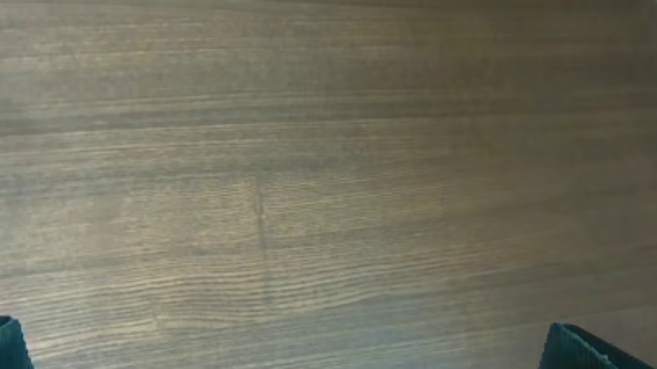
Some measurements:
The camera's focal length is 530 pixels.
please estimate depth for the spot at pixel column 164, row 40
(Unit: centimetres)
Somewhere near 41.0 cm.
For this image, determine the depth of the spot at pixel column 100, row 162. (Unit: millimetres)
The camera is 357 mm from the spot at pixel column 100, row 162.
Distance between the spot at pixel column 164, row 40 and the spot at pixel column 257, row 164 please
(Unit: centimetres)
13.0 cm
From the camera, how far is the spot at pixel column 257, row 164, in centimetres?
Estimated at 39.0 cm.
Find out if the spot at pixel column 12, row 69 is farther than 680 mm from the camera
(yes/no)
No
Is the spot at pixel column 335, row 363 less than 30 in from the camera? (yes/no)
Yes
